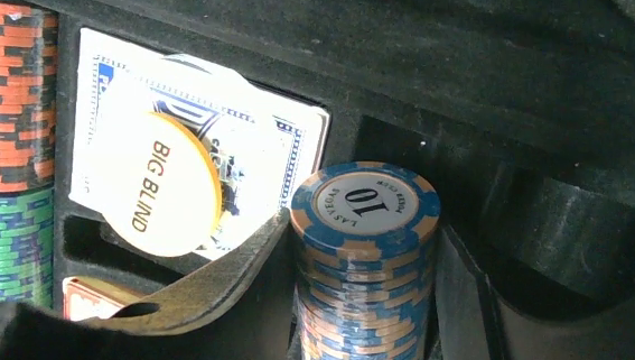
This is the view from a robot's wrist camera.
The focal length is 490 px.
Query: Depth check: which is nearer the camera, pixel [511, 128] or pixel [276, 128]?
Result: Pixel [511, 128].
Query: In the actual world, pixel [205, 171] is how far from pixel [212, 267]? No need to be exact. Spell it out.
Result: Two inches.
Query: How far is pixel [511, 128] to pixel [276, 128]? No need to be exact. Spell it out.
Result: Three inches.
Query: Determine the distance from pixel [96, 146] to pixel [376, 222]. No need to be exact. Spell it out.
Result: Four inches.
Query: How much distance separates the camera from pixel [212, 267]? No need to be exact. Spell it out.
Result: Four inches.
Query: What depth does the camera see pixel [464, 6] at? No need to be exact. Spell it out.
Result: Four inches.
